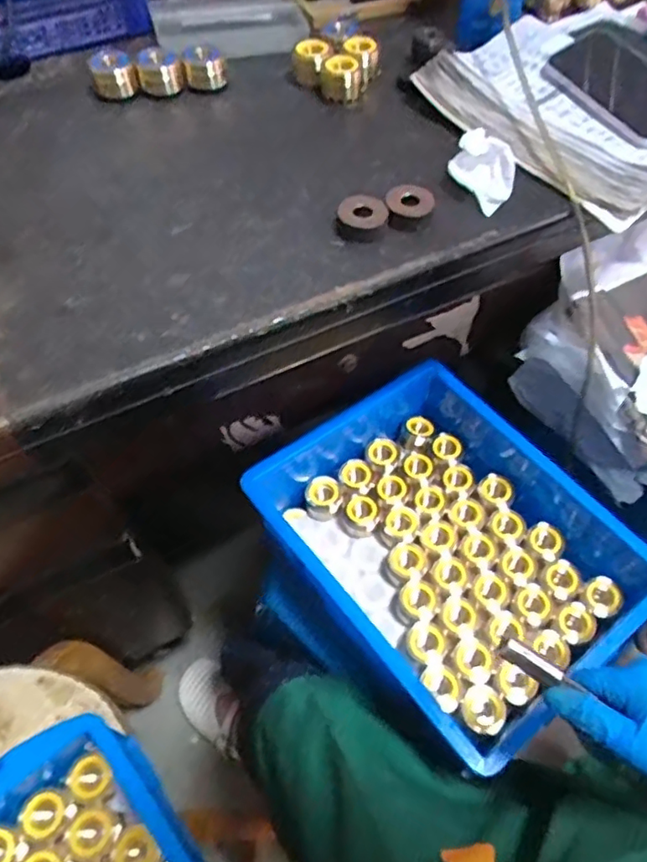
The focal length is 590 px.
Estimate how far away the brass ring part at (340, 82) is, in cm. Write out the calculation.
Opposite edges: (341, 53), (341, 104)
Real size ≈ 5.0 cm
Size in the image = 104 - 53 = 51 px
Depth = focal length * real size / size in the image = 590 * 5.0 / 51 = 57.8 cm
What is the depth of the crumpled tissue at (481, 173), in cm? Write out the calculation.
Opposite edges: (460, 138), (510, 196)
Real size ≈ 6.5 cm
Size in the image = sqrt((510 - 460)^2 + (196 - 138)^2) = 77 px
Depth = focal length * real size / size in the image = 590 * 6.5 / 77 = 49.8 cm
